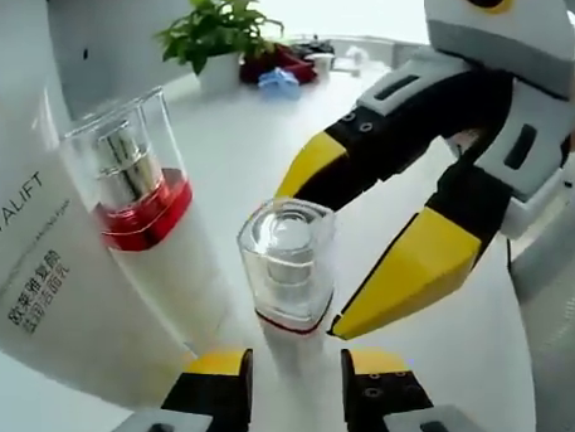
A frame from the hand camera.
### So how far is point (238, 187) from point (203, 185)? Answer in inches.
about 2.0 in

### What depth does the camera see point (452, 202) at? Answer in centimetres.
about 6.9 cm

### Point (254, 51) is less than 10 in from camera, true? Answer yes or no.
no

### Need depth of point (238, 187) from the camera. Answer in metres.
about 0.326 m

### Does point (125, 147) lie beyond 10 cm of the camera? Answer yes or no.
no

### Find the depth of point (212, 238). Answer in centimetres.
about 25.7 cm

